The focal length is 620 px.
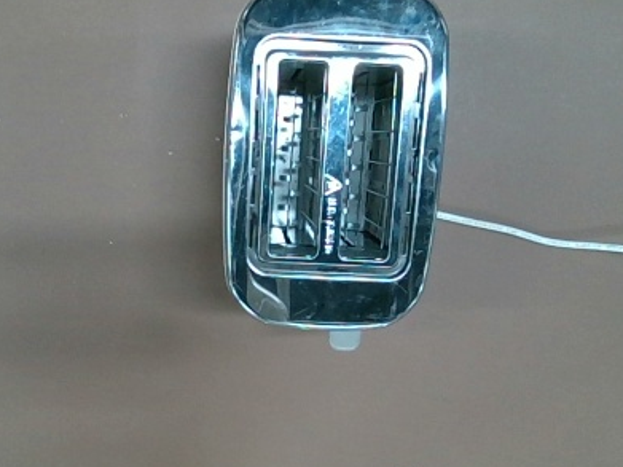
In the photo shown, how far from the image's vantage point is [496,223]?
2.139ft

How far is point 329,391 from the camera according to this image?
0.662 metres

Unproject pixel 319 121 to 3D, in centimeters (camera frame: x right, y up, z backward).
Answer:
(0.5, 8.6, -48.8)

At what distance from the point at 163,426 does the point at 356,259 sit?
0.331 meters

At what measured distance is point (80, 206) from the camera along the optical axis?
1.992 ft

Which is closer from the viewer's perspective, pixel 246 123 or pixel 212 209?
pixel 246 123

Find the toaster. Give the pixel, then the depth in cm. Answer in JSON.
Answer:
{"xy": [336, 195], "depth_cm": 44.9}

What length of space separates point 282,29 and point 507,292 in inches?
15.12

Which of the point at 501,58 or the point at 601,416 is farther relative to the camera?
the point at 601,416

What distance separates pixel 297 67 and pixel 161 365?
0.356 m

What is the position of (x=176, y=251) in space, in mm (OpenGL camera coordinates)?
(-139, -18, -624)

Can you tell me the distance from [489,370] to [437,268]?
128 millimetres

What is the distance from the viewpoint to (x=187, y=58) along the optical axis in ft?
1.964

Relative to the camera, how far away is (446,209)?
25.44 inches

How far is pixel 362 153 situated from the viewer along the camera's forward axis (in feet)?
1.708

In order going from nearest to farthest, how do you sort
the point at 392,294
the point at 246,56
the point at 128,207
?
the point at 246,56 < the point at 392,294 < the point at 128,207

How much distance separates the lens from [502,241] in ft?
2.153

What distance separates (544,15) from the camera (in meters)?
0.628
